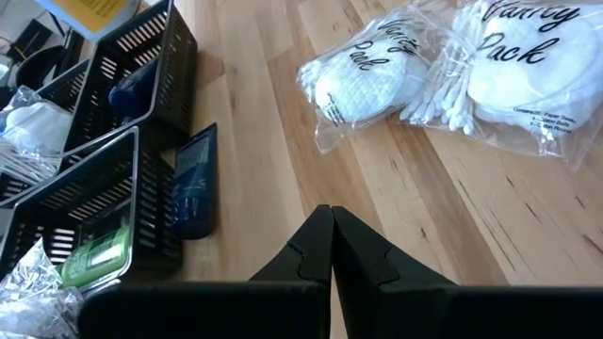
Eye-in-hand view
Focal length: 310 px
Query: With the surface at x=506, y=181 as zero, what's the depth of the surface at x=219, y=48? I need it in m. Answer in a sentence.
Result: The surface at x=219, y=48 is farther by 0.169 m.
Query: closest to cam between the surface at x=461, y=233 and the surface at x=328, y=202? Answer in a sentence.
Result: The surface at x=461, y=233 is closer.
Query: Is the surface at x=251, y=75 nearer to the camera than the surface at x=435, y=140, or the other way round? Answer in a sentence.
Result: That would be the surface at x=435, y=140.
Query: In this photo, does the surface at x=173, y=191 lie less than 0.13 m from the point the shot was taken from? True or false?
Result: false
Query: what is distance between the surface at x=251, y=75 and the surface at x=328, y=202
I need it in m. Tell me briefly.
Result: Looks like 0.153 m.
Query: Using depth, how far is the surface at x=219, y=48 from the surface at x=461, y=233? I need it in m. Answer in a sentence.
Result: It's about 0.290 m.
